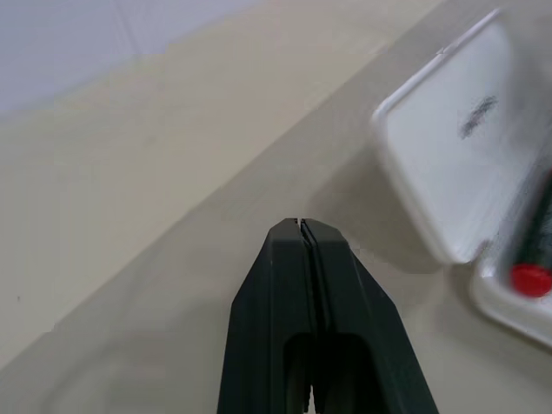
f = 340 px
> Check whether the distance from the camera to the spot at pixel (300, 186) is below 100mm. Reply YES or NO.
NO
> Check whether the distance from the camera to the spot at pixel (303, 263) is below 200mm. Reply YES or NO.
YES
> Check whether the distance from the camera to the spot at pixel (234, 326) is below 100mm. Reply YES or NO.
YES
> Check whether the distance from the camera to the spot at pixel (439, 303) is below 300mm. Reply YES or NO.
YES
